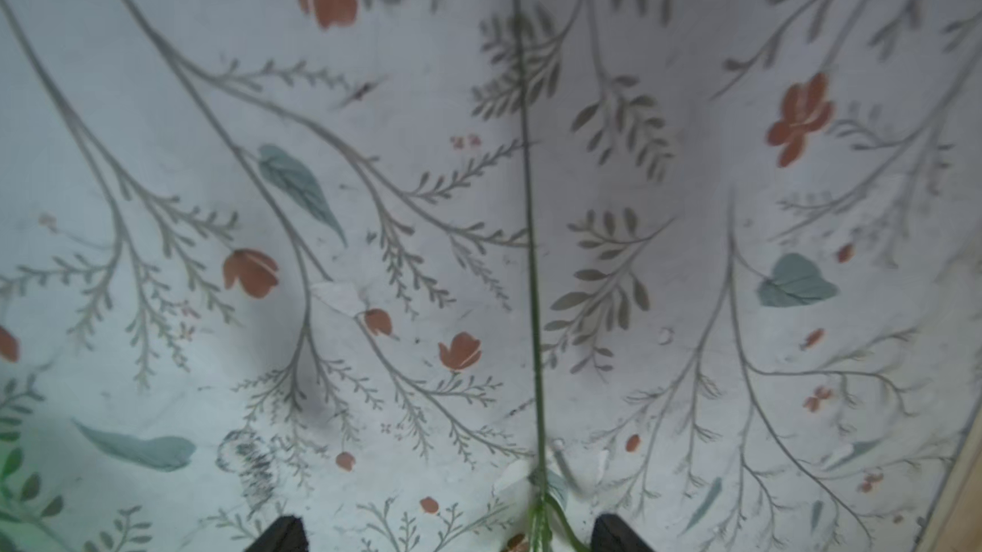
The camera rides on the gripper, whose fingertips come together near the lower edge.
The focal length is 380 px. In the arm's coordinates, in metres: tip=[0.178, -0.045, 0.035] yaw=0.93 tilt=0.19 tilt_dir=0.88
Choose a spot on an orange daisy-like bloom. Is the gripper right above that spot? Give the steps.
Orange daisy-like bloom: pixel (804, 108)
Where the gripper would land: (439, 436)
Offset right in the image ≈ 0.098 m
Offset up in the image ≈ 0.088 m
Image right, in the arm's axes = (cos(yaw), sin(yaw)) = (cos(0.93), sin(0.93)) = (0.598, 0.802)
Image up, in the arm's axes = (-sin(yaw), cos(yaw)) = (-0.802, 0.598)
Move = offset right * image right + offset up * image up = 0.098 * (0.598, 0.802) + 0.088 * (-0.802, 0.598) = (-0.012, 0.131) m
Target = tip + move = (0.178, -0.045) + (-0.012, 0.131) = (0.166, 0.086) m
Distance to move = sqrt((-0.012)^2 + 0.131^2) = 0.132 m
Lined up (within 0.02 m)? 0.132 >= 0.02, so no
